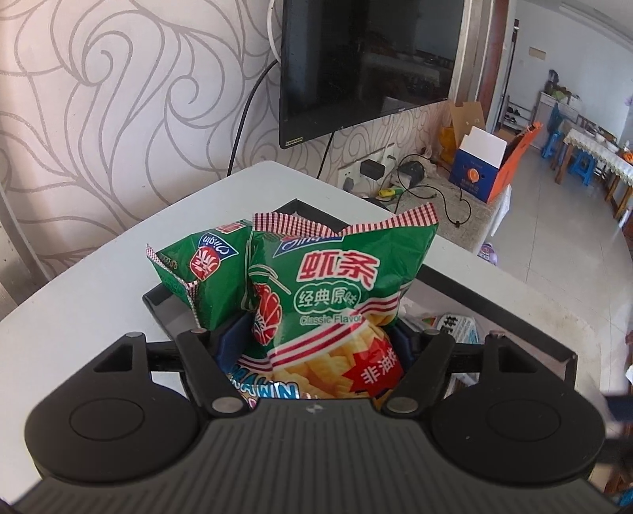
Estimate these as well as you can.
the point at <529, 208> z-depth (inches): 87.2
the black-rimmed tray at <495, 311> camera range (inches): 7.8
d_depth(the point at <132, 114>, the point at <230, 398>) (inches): 10.6
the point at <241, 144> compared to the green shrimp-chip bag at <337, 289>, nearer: green shrimp-chip bag at <337, 289>
